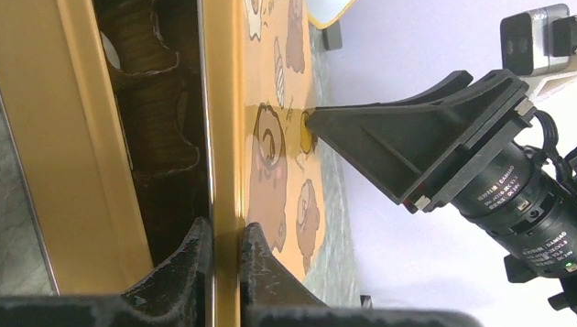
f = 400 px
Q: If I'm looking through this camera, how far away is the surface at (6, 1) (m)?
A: Around 0.137 m.
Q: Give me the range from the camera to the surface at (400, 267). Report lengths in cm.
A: The surface at (400, 267) sits about 71.9 cm away.
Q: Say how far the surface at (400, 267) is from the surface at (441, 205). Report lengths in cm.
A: 49.4 cm
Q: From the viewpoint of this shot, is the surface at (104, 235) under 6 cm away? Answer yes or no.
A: No.
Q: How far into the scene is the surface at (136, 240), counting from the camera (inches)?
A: Somewhere near 5.7 in.
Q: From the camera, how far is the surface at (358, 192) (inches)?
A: Maybe 27.8 in.
